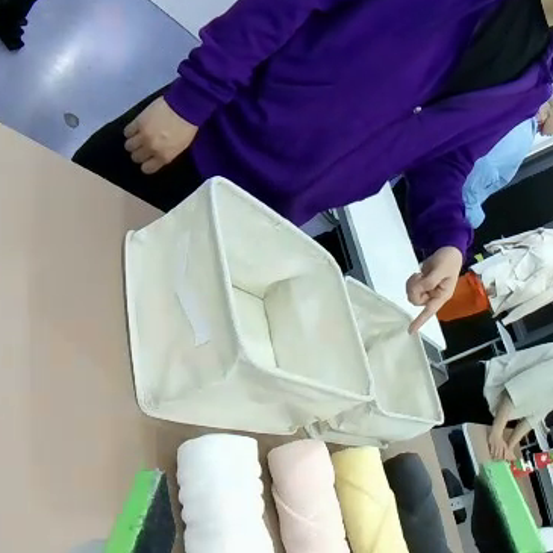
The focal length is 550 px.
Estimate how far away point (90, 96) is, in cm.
201.7
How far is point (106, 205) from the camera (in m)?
0.58
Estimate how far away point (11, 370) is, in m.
0.40
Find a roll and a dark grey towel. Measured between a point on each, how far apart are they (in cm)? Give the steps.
Roll: pixel (302, 470), depth ≈ 61.8 cm
Dark grey towel: pixel (409, 479), depth ≈ 89.0 cm
Difference across the image ≈ 19.6 cm
Depth difference = 89.0 - 61.8 = 27.2 cm
Total distance = √(difference across the image² + depth difference²) = √(19.6² + 27.2²) = 33.5 cm
